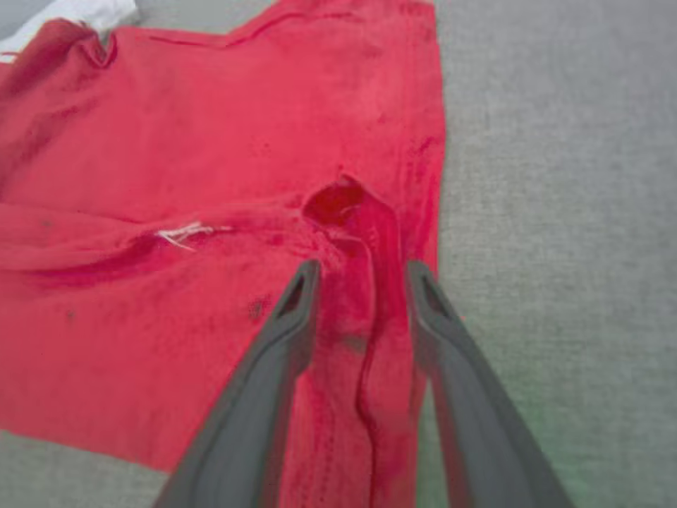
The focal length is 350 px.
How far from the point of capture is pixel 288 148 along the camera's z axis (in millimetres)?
156

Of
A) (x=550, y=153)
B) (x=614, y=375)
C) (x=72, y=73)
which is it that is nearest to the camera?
(x=614, y=375)

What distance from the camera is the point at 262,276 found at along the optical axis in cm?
13.0

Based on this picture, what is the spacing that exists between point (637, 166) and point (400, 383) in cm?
11.7

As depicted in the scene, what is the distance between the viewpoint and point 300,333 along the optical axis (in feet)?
0.278

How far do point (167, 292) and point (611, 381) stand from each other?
0.152 meters

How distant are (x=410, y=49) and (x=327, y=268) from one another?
0.120 metres

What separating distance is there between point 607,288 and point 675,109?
89 mm

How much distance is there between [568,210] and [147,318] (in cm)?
15.9

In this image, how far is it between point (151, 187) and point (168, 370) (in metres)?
0.087

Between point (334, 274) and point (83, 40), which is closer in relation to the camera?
point (334, 274)

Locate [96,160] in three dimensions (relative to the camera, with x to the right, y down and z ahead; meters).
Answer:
(-0.126, -0.049, 0.184)

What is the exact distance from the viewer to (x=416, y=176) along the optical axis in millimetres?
134

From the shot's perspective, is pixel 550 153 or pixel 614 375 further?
pixel 550 153

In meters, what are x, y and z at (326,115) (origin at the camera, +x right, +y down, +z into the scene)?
(-0.005, -0.064, 0.158)

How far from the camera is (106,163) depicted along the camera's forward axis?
0.594 ft

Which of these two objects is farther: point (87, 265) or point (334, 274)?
point (87, 265)

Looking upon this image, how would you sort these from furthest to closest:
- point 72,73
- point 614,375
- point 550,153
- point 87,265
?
point 72,73
point 87,265
point 550,153
point 614,375

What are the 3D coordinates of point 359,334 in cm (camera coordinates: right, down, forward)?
(0.7, 2.7, 11.5)

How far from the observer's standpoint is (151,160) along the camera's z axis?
172 mm

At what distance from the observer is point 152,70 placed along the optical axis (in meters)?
0.199

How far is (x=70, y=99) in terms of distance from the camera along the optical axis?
20.3 cm

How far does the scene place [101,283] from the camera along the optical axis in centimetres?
14.5
